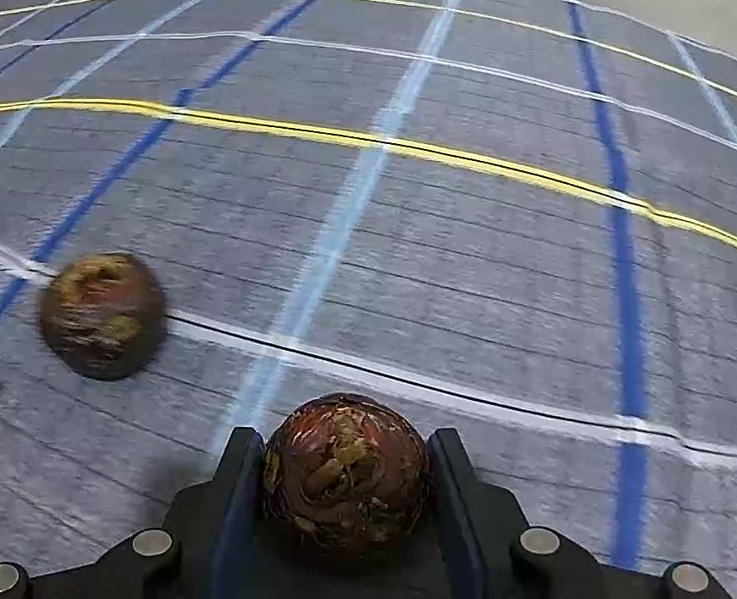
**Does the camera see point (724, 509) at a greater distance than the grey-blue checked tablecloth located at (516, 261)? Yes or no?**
no

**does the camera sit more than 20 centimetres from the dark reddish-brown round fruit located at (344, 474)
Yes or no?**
no

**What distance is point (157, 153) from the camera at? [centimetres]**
The depth is 21.1 centimetres.

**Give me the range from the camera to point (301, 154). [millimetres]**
The depth is 211 millimetres.

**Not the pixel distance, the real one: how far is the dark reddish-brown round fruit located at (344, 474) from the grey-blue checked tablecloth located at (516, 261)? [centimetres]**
About 10.6 centimetres, straight-line.

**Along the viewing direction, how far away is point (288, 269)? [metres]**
About 0.168 metres from the camera.

